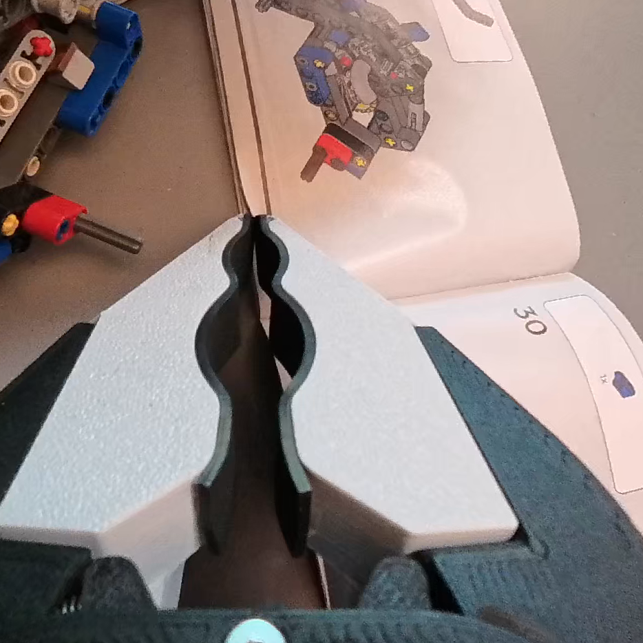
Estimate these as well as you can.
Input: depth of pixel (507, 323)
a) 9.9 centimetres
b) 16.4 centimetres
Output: b) 16.4 centimetres
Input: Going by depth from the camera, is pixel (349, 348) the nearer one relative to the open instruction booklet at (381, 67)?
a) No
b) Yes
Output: b) Yes
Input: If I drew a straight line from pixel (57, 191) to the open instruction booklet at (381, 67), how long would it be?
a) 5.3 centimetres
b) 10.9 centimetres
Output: b) 10.9 centimetres
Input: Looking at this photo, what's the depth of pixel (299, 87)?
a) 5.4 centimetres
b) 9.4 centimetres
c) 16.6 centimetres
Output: c) 16.6 centimetres
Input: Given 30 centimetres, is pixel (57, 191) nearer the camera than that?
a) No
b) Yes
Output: b) Yes
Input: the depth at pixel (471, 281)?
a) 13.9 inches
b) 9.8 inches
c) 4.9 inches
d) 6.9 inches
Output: d) 6.9 inches
